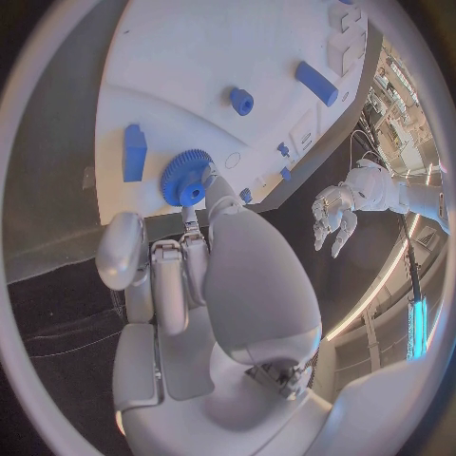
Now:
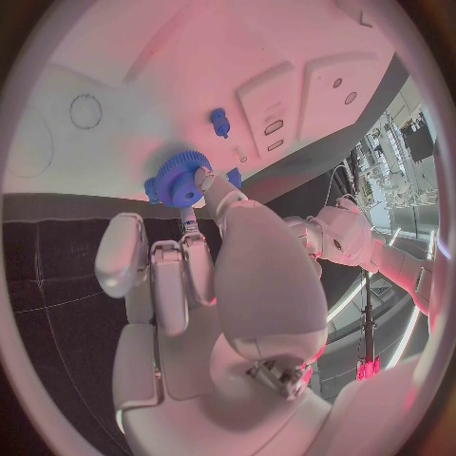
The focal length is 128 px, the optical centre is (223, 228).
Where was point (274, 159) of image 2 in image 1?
[306, 151]
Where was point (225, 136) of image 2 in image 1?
[288, 156]
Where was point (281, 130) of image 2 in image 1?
[309, 137]
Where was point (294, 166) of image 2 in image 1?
[320, 148]
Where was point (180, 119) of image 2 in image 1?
[266, 153]
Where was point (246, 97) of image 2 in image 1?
[294, 133]
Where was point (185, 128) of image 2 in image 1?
[267, 157]
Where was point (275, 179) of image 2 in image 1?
[307, 163]
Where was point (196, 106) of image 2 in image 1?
[273, 145]
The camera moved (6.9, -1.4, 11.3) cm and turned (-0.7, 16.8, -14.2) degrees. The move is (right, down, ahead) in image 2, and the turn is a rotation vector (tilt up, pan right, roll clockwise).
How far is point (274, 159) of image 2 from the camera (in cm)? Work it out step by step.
Same point in image 1: (306, 151)
Lens distortion: too large to triangulate
Depth ≈ 21.2 cm
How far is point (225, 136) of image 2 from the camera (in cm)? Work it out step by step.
Same point in image 1: (288, 156)
Lens distortion: too large to triangulate
Depth ≈ 9.7 cm
